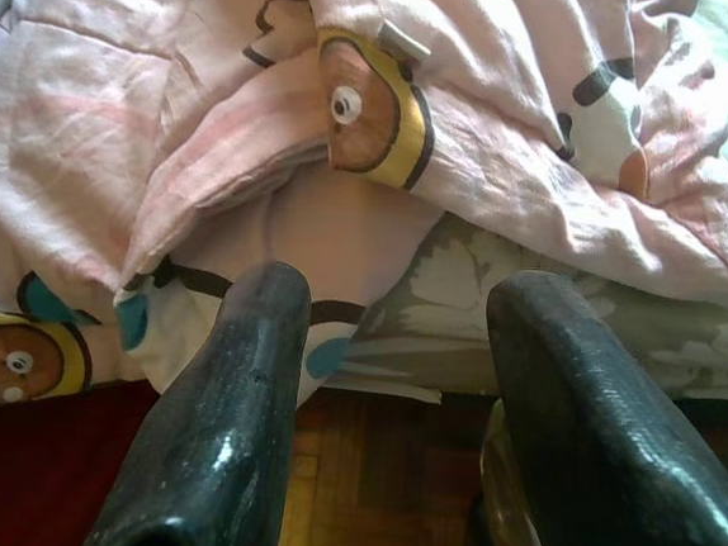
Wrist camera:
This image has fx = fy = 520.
**Question:** Which of these is closer to the viewer: pixel column 547, row 316 or pixel column 166, row 105?
**Answer:** Looks like pixel column 547, row 316.

**Question:** How much distance separates the camera from pixel column 388, row 247? Answer in m.
**Answer:** The depth is 0.221 m.

**Question:** Along the viewing direction, how far away is pixel column 603, row 113? Answer in m.
**Answer:** Roughly 0.215 m from the viewpoint.

**Question:** Need depth of pixel column 391, row 328 from the camera. Answer in m.
**Answer:** 0.276 m from the camera.

